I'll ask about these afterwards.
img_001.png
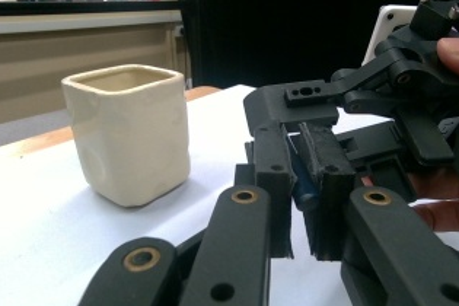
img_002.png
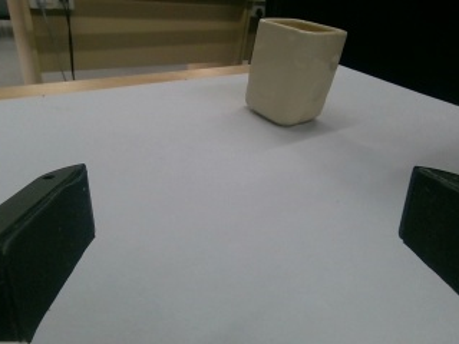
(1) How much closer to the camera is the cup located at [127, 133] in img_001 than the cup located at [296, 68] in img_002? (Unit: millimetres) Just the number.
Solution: 88
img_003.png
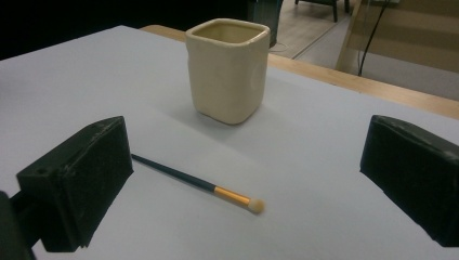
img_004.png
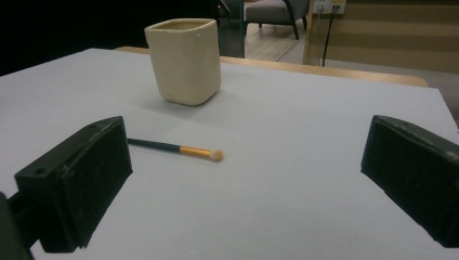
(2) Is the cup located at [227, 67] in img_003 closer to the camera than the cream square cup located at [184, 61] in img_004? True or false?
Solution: True.
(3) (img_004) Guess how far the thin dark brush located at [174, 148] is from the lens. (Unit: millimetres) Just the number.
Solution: 265
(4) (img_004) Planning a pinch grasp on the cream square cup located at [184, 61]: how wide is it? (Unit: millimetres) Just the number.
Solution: 97
